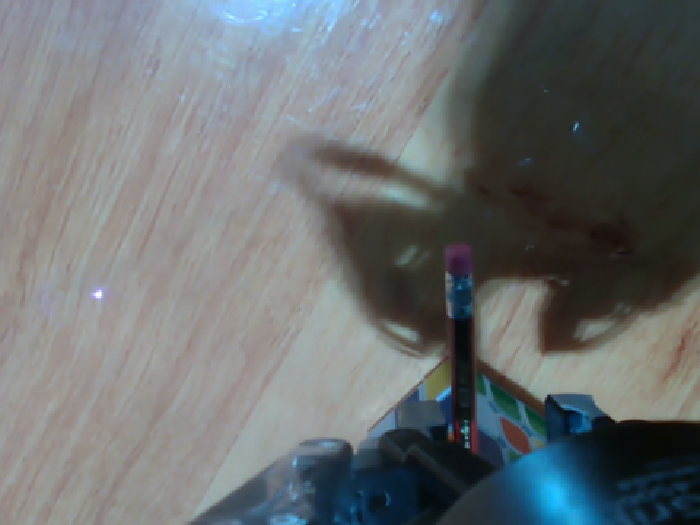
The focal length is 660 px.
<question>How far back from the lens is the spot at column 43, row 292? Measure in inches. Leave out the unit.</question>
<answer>9.9</answer>
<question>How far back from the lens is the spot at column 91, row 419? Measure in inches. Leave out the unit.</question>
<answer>11.0</answer>
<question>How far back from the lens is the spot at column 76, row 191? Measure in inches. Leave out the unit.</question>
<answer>9.1</answer>
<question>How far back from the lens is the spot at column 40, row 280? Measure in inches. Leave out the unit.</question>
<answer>9.8</answer>
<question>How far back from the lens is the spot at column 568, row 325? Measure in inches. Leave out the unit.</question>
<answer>9.9</answer>
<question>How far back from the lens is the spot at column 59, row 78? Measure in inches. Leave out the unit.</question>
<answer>8.4</answer>
